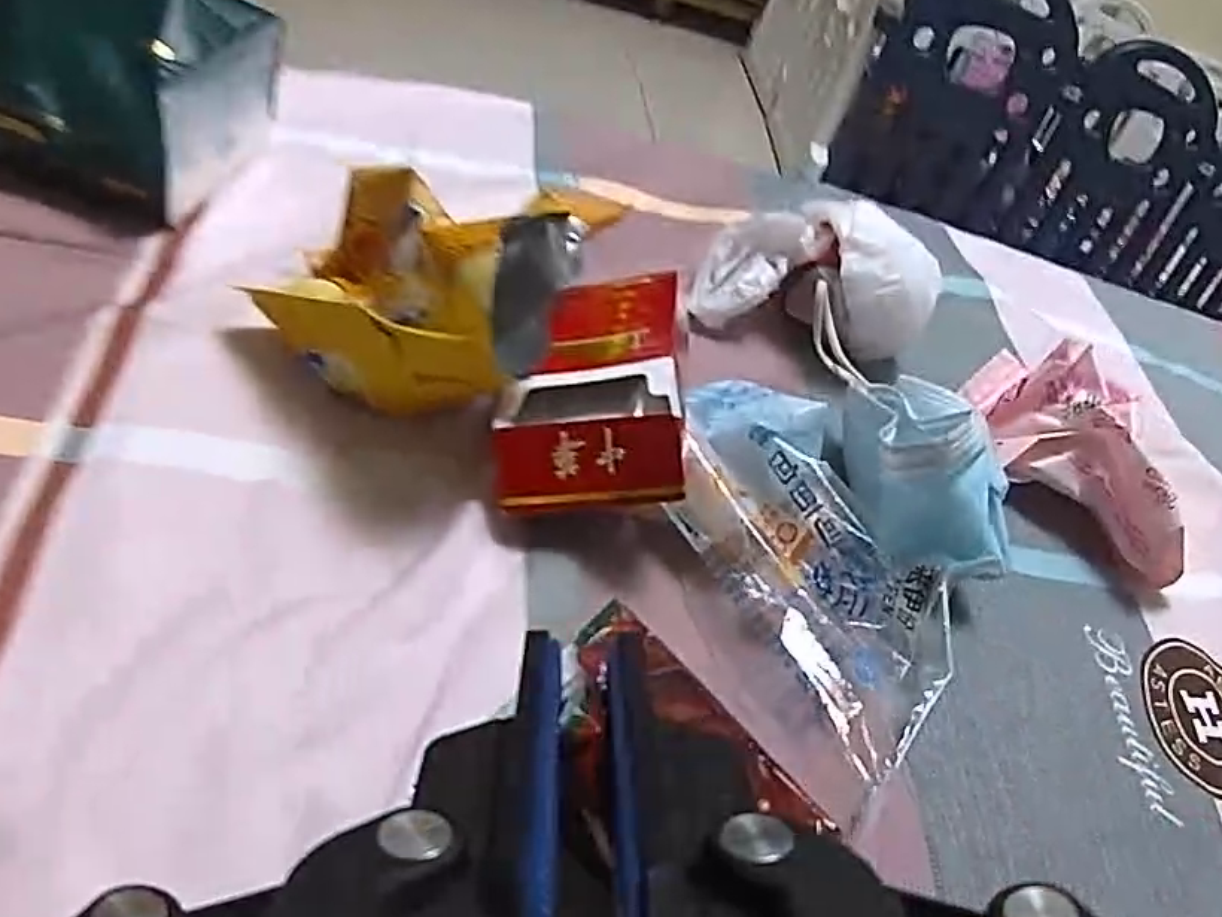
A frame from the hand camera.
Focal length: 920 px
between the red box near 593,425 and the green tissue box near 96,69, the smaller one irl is the red box.
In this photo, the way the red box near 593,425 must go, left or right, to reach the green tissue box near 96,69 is left.
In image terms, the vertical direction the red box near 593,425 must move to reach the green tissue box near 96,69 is up.
